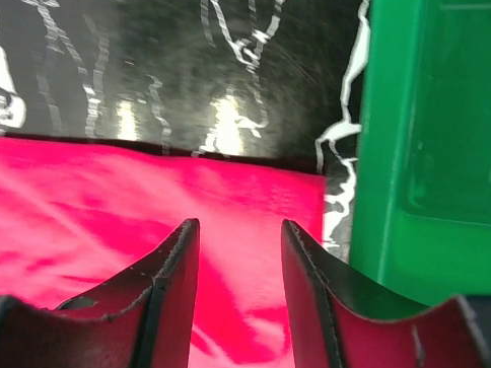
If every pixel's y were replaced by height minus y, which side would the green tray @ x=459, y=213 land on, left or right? right
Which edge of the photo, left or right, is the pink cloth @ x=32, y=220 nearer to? left
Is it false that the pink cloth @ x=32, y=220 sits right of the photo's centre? yes
